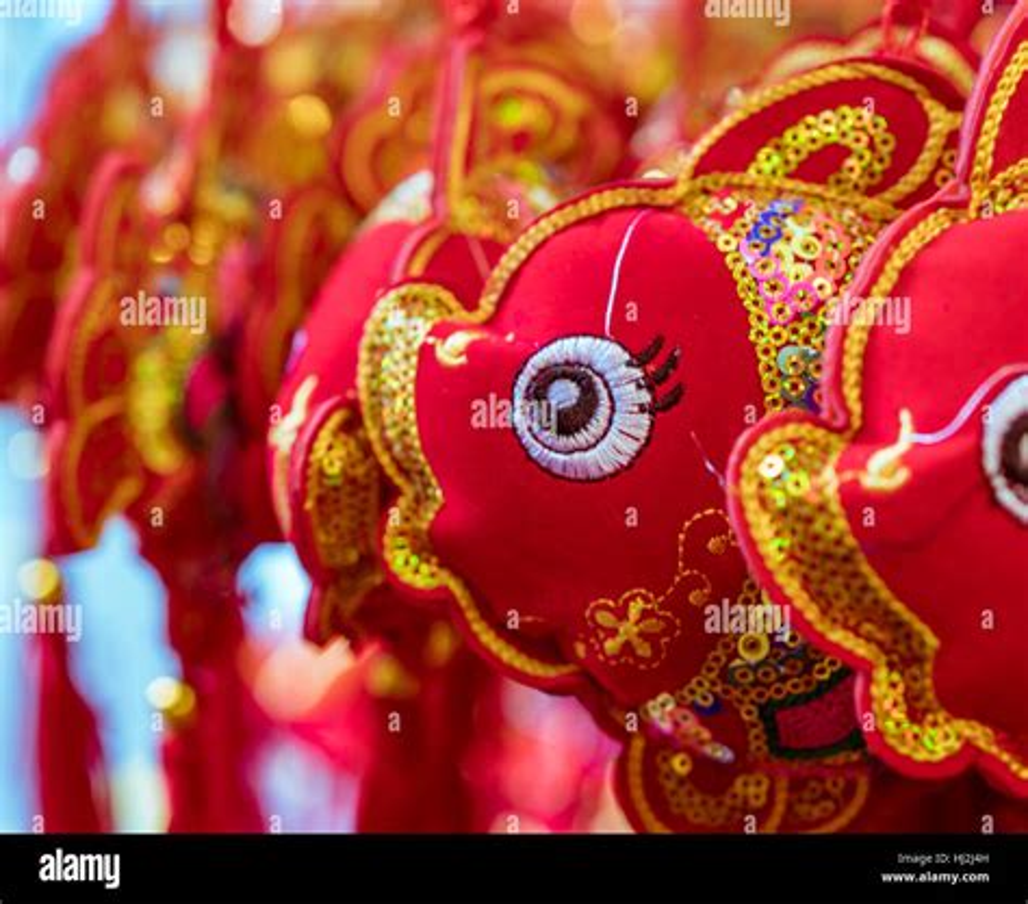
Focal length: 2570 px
<question>Checking: how far is the black pupil seen at (564, 410) from my camera right now (inches)? Digits only.</question>
<answer>18.9</answer>
<question>What's the white eye embroidery seen at (590, 404)'s width (inches)? Digits only.</question>
<answer>1.1</answer>
<question>For a two-finger grasp, how wide is the embroidered flower motif seen at (632, 629) (inches)? Digits only.</question>
<answer>0.7</answer>
<question>Set the gripper width for the black pupil seen at (564, 410): how wide is it (inches)? Digits only.</question>
<answer>0.5</answer>
